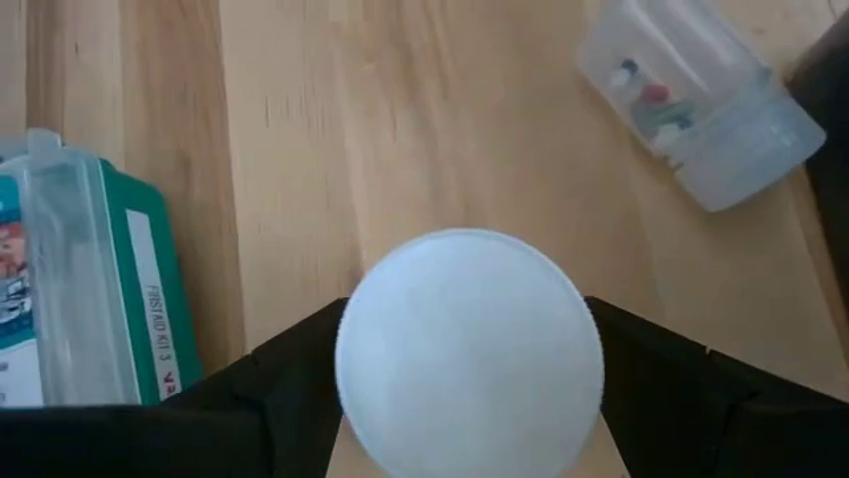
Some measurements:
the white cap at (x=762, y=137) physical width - 0.022m
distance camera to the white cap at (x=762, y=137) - 0.105m
